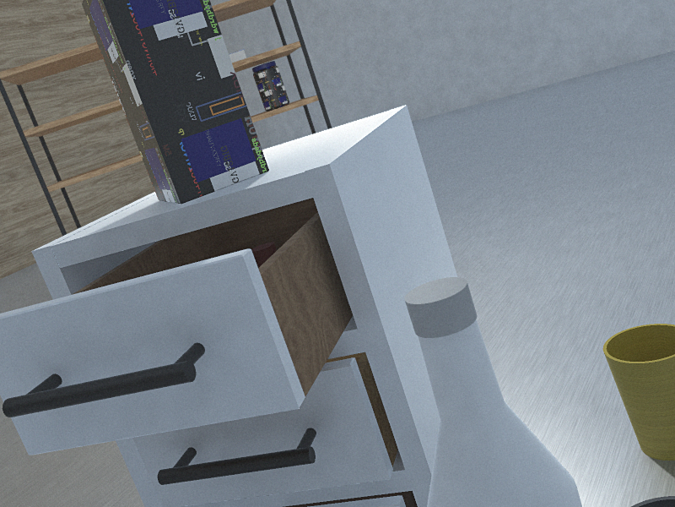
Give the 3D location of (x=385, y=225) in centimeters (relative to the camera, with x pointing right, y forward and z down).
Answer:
(3.7, 54.4, -2.2)

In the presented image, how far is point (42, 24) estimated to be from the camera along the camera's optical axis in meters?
3.86

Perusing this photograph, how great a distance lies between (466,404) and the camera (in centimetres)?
32.5

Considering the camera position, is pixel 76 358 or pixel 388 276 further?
pixel 388 276

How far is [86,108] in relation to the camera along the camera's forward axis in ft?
13.19

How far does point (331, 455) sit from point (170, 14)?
33.1cm

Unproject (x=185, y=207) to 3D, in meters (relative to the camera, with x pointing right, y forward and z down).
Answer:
(-0.105, 0.487, -0.032)

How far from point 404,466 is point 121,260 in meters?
0.29

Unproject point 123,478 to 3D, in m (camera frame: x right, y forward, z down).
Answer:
(-0.285, 0.945, 0.300)

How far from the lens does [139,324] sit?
39.8cm

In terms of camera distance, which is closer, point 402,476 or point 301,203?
point 402,476

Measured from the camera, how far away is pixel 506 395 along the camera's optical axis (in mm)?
831

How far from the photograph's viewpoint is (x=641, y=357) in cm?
66.4

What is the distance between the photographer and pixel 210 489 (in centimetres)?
54.5

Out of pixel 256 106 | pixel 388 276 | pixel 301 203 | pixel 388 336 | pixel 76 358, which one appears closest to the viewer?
pixel 76 358

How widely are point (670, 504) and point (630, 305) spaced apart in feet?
1.87

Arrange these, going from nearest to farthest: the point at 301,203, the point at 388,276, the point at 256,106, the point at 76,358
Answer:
the point at 76,358, the point at 388,276, the point at 301,203, the point at 256,106

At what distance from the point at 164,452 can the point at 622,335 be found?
0.42 m

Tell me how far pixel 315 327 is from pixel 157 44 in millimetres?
228

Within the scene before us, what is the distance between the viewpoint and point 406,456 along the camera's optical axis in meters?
0.51

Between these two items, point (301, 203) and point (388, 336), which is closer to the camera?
point (388, 336)

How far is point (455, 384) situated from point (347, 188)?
7.44 inches

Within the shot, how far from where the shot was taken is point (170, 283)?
384 millimetres
